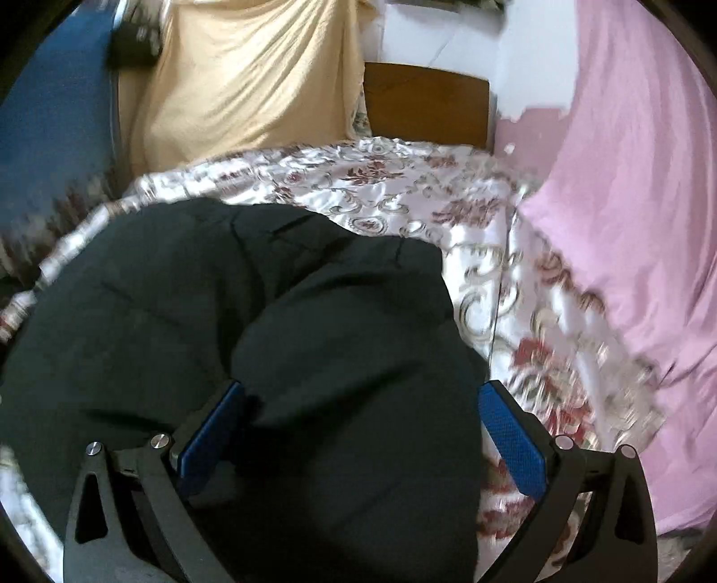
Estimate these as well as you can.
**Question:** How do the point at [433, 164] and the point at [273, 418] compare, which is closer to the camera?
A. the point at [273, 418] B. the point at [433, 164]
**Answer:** A

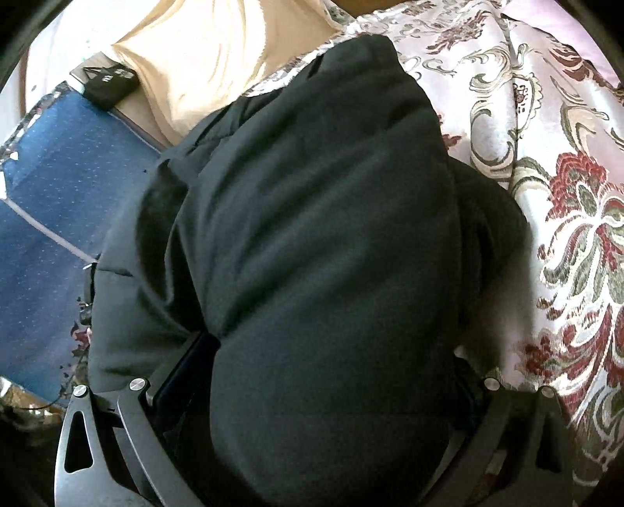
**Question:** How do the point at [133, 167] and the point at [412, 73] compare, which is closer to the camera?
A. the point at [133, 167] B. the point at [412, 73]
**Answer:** B

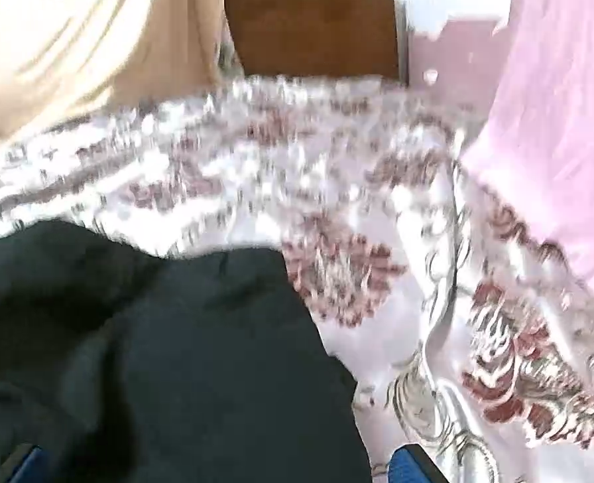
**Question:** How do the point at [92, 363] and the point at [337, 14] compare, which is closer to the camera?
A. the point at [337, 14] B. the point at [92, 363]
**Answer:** B

